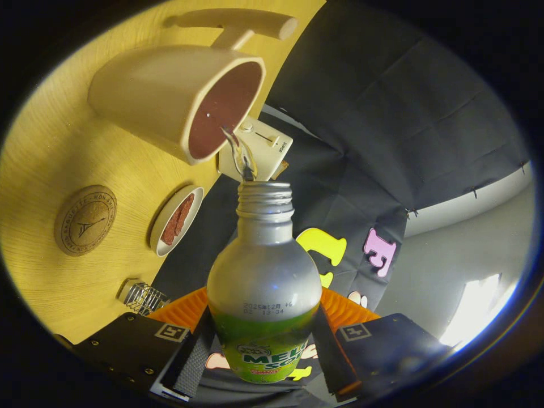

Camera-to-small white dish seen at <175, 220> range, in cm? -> 38.3 centimetres
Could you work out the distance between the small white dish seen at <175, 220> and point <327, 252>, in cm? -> 68.8 centimetres
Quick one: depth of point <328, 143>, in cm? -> 98.5 centimetres
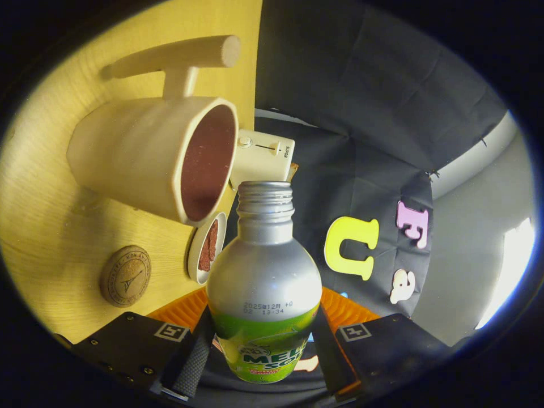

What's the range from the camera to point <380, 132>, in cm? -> 85.8 centimetres
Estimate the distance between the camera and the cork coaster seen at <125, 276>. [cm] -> 14.2 centimetres
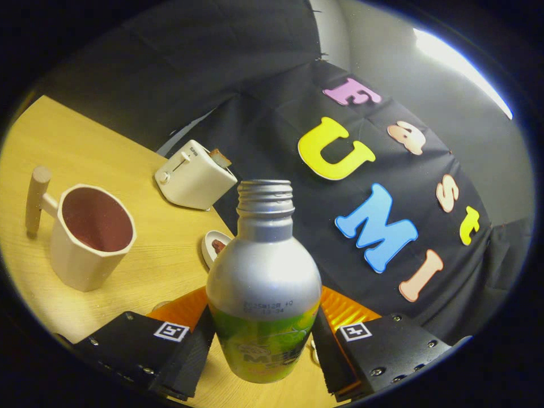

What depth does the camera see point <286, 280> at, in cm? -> 7.9 centimetres
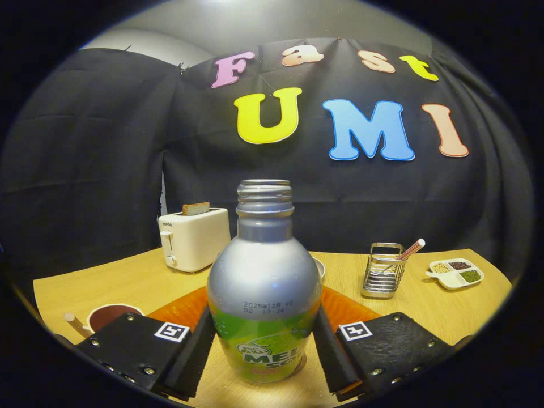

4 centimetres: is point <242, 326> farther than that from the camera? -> yes
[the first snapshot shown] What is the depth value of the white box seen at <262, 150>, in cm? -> 42.8 centimetres
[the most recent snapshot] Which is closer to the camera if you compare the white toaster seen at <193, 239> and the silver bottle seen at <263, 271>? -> the silver bottle
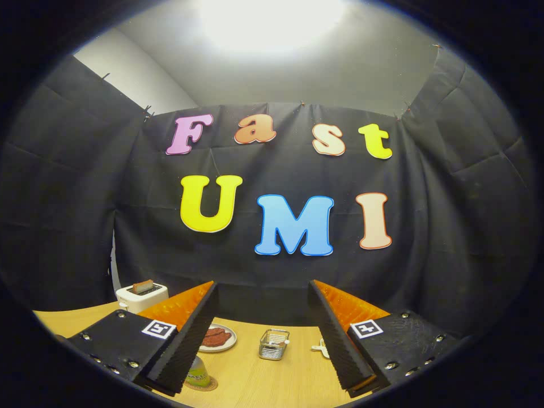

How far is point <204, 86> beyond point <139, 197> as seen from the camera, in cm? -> 104.7 centimetres
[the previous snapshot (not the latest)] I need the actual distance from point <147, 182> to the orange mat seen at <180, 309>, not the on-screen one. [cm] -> 99.7 centimetres
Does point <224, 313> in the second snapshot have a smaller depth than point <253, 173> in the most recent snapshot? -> yes
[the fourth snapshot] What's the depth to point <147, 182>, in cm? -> 84.0 centimetres
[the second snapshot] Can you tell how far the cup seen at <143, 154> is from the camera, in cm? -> 5.8 centimetres
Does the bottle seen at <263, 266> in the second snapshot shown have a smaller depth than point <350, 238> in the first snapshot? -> yes
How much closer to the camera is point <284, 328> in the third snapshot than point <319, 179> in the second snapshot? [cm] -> 77.6 centimetres
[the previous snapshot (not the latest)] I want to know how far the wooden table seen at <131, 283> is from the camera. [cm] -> 30.5 centimetres
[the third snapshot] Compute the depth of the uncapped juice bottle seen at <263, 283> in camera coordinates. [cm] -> 7.7 centimetres
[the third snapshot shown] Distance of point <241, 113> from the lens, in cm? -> 86.7 centimetres
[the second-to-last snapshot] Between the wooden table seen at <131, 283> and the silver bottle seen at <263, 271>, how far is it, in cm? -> 43.1 centimetres
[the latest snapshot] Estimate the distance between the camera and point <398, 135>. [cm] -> 84.3 centimetres
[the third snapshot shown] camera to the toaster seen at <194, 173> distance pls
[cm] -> 42.2 centimetres
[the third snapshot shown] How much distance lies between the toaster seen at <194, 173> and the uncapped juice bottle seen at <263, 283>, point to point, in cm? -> 41.3 centimetres
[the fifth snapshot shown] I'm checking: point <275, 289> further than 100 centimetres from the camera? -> no
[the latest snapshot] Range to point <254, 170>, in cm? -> 83.7 centimetres
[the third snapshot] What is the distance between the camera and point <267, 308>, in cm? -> 7.3 centimetres
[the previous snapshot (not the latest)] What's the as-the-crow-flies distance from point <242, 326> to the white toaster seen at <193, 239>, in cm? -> 39.0 centimetres
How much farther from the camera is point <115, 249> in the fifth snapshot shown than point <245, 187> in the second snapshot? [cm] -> 68.5 centimetres
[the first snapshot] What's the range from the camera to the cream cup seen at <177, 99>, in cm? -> 5.2 centimetres
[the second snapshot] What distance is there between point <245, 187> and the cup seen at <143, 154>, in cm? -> 5.2 centimetres
